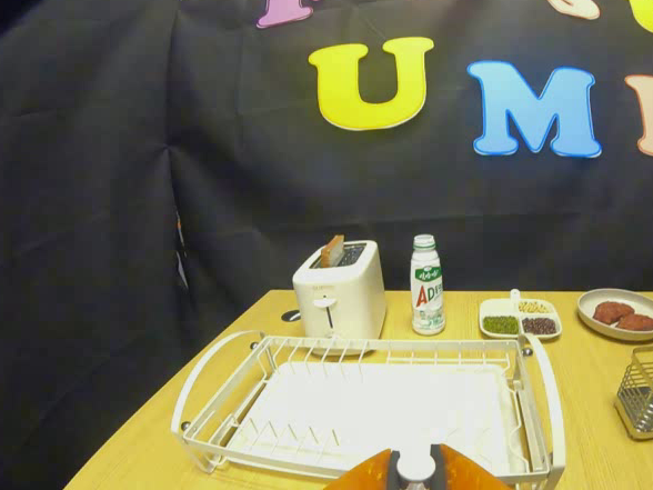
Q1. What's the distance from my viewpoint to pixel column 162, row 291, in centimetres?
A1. 102.4 cm

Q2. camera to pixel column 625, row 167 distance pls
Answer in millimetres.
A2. 720 mm

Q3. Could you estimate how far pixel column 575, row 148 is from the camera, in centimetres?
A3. 75.8 cm

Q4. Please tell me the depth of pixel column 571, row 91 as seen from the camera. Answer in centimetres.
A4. 73.5 cm

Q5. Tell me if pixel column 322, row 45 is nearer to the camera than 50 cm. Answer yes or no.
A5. No

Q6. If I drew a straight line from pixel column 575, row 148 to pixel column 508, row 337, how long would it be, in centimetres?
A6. 62.7 cm

